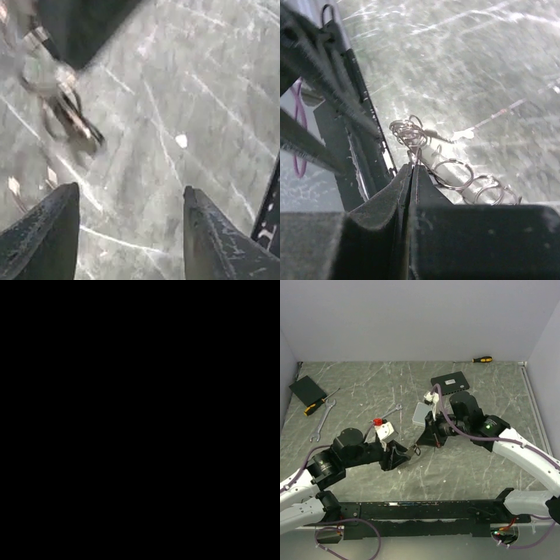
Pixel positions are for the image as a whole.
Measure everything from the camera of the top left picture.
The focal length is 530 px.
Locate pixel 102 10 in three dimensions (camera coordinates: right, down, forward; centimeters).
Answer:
(-1.0, -3.6, 14.6)

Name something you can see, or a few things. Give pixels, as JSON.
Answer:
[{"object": "keys", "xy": [64, 107]}]

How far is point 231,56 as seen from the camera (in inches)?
17.11

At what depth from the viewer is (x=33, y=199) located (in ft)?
1.170

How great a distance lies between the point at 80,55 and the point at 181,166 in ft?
0.799

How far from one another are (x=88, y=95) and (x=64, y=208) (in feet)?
0.908

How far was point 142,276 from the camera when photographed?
1.149ft

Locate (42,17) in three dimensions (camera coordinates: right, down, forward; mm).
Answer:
(-28, -35, 150)

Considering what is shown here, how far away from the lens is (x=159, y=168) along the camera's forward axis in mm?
383

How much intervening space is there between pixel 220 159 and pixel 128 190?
0.075 metres

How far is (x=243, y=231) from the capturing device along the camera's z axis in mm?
375

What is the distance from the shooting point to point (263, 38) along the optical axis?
1.472ft

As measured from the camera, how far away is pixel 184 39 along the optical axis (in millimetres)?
432

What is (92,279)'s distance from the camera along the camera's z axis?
1.126 feet
